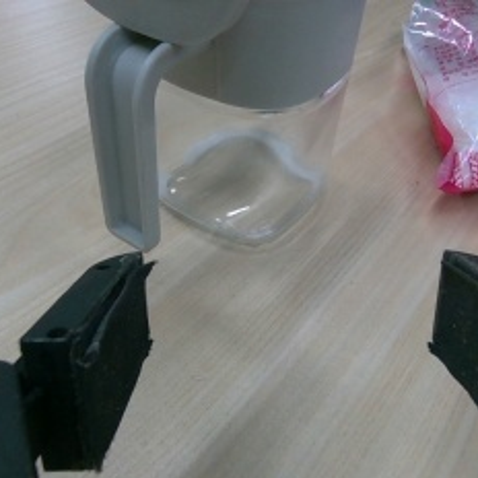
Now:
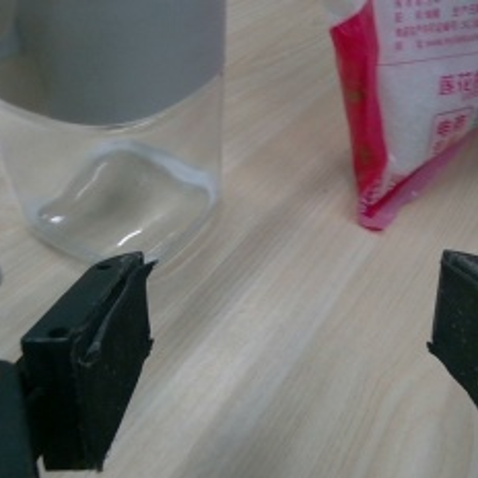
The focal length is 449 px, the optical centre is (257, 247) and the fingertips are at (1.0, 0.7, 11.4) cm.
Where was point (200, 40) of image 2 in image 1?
[344, 43]
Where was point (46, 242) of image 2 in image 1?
[175, 211]
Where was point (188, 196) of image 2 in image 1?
[294, 182]
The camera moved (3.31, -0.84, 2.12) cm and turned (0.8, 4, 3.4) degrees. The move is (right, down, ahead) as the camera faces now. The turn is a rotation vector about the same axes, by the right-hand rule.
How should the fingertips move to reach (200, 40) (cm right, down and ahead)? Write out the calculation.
In image 1: (344, 43)
Lens distortion: small
Corrected for the turn = (344, 43) rotated by (-0.8, -4, -3.4) degrees = (300, 49)
Disparity in x = 300 - 200 = 100 px
Pixels from centre = 300 - 257 = 43 px
Depth = (focal length · move right - pixels from centre · move ahead) / disparity = (449 · 3.31 - 43 · 2.12) / 100 = (1486.19 - 91.16) / 100 = 1395.03 / 100 = 14.0 cm
Right of the camera = (x - centre x) · depth / focal length = (200 - 257) · 14.0 / 449 = -1.8 cm
Down from the camera = (y - centre y) · depth / focal length = (40 - 247) · 14.0 / 449 = -6.5 cm
Offset = (right, down, depth) - fingertips = (-1.8, -6.5, 14.0) - (1.0, 0.7, 11.4) = (-2.8, -7.2, 2.6) cm
Between the fingers? no
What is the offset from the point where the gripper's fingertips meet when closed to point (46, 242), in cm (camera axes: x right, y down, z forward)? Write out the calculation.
In image 1: (175, 211)
Lens distortion: small
Corrected for the turn = (175, 211) rotated by (-0.8, -4, -3.4) degrees = (140, 223)
Disparity in x = 140 - 46 = 94 px
Pixels from centre = 140 - 257 = -117 px
Depth = (focal length · move right - pixels from centre · move ahead) / disparity = (449 · 3.31 - (-117) · 2.12) / 94 = (1486.19 - (-248.04)) / 94 = 1734.23 / 94 = 18.4 cm
Right of the camera = (x - centre x) · depth / focal length = (46 - 257) · 18.4 / 449 = -8.6 cm
Down from the camera = (y - centre y) · depth / focal length = (242 - 247) · 18.4 / 449 = -0.2 cm
Offset = (right, down, depth) - fingertips = (-8.6, -0.2, 18.4) - (1.0, 0.7, 11.4) = (-9.6, -0.9, 7.0) cm
Between the fingers? no
